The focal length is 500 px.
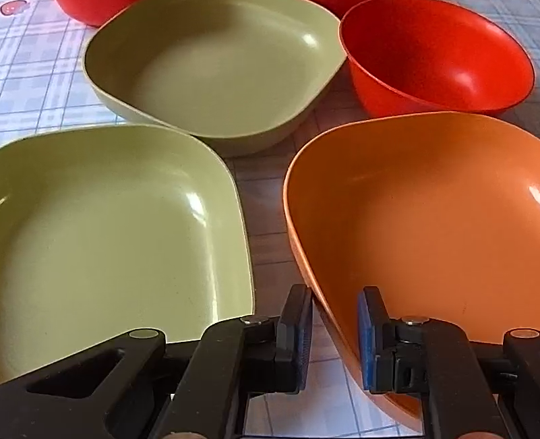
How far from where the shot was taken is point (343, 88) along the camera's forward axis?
0.285 m

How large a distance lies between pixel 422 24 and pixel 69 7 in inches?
8.91

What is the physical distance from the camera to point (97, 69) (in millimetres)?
257

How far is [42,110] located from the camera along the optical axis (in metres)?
0.268

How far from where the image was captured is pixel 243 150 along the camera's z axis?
23.9 cm

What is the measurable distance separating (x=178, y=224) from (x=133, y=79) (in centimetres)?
10.7

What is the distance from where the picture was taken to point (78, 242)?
0.213 meters

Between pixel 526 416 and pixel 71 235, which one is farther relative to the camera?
pixel 71 235

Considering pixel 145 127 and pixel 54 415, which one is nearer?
pixel 54 415

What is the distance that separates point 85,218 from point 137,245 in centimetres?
2.9

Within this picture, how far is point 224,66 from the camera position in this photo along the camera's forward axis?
29.0 cm

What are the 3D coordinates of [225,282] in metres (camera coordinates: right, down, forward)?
(-0.018, 0.025, 0.198)

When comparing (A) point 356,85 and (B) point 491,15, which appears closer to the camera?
(A) point 356,85

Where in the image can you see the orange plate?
[450,221]

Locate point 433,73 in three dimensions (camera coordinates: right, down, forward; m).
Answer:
(0.098, -0.088, 0.287)

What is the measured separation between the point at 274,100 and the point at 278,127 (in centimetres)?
4.5

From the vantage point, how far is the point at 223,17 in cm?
31.0

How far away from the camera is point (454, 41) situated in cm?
27.7
